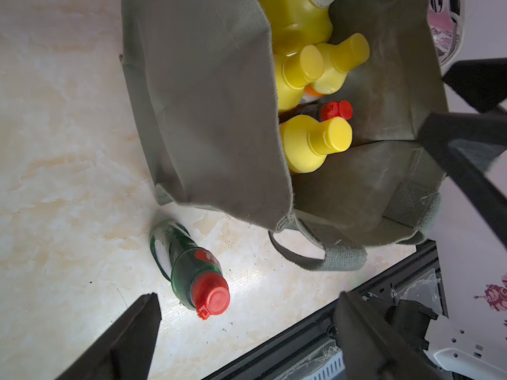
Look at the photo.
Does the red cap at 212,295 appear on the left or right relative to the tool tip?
Left.
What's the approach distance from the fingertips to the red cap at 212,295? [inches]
2.7 inches.
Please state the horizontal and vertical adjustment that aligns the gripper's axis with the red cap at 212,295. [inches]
Left: 1.0 inches, down: 3.2 inches.
